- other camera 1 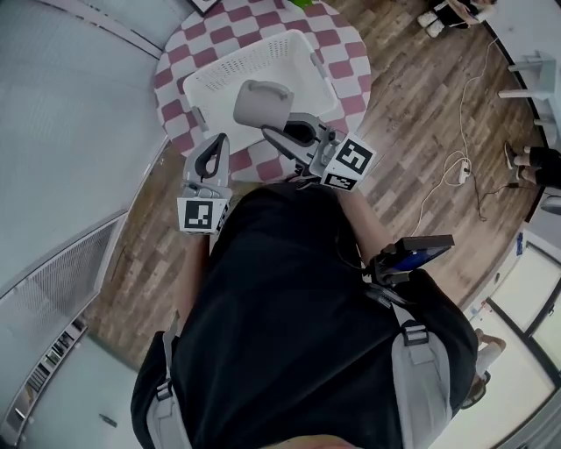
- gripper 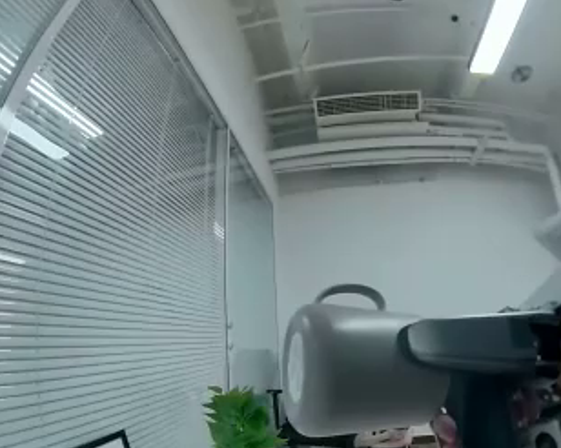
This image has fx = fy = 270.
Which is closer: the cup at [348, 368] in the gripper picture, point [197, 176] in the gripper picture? The cup at [348, 368] in the gripper picture.
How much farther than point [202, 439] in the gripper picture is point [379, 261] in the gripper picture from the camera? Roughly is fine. Approximately 1700 mm.
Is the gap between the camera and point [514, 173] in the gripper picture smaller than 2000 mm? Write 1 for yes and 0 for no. 0
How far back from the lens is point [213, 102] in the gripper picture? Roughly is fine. Approximately 1554 mm.
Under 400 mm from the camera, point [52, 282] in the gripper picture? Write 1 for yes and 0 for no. 0
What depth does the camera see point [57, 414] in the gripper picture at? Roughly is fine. Approximately 394 mm.
